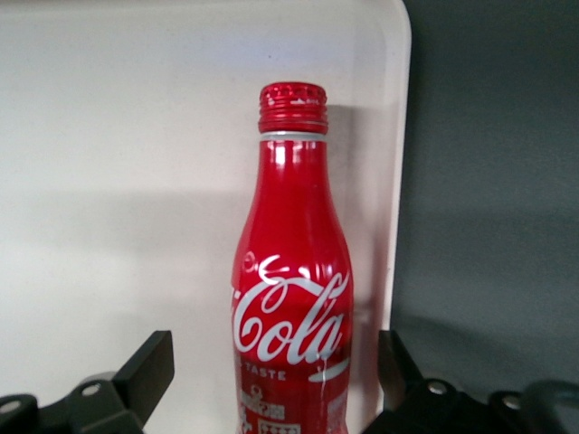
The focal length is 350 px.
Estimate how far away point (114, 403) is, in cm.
9.0
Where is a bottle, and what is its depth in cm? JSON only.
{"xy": [294, 297], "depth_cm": 13.2}
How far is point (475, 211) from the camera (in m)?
0.166
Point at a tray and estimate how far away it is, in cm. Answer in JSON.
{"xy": [135, 136], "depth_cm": 19.6}
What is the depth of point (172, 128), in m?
0.191
